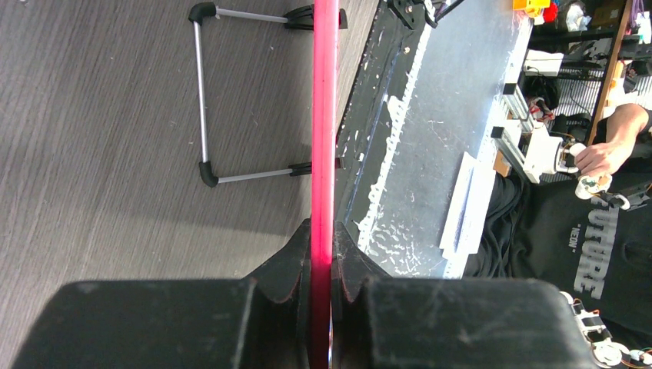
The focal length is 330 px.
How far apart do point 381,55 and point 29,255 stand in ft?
1.424

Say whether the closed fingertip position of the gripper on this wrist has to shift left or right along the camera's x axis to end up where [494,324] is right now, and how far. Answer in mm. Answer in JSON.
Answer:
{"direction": "right", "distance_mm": 19}

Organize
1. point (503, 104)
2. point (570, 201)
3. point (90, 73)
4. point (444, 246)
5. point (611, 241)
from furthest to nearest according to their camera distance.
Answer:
point (570, 201) → point (611, 241) → point (503, 104) → point (444, 246) → point (90, 73)

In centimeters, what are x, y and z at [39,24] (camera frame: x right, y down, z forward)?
(-18.4, -10.5, 21.2)

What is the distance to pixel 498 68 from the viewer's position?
0.775 metres

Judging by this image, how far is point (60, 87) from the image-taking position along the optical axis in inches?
8.85

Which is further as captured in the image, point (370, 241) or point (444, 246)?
point (444, 246)

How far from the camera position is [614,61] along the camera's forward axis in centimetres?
249.5

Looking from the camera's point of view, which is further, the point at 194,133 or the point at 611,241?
the point at 611,241

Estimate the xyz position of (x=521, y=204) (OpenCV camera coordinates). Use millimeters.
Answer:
(657, 61, 1105)

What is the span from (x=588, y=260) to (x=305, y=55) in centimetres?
107.6

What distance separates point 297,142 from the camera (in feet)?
1.261

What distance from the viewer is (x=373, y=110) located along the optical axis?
0.472 meters

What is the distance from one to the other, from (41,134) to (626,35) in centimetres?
356.8

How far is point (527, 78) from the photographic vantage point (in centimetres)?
363.8

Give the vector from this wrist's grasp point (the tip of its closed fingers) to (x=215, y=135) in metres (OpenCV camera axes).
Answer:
(-0.101, -0.066, 0.162)

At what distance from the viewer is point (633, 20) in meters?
2.439

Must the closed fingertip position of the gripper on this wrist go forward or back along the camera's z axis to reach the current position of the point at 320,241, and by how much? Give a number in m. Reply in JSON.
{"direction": "back", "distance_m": 0.050}

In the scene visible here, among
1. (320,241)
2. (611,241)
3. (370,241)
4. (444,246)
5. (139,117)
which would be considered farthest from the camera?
(611,241)

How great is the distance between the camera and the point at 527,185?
1.125 m

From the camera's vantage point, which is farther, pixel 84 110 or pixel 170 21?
pixel 170 21

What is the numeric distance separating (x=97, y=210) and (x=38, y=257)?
1.87 inches

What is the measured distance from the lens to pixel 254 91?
33.2cm

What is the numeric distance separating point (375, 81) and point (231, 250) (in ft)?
0.969

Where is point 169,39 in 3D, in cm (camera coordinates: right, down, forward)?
(-12.7, -12.0, 26.8)

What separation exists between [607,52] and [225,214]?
378.3cm

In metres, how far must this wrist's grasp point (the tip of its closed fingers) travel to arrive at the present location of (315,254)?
0.051
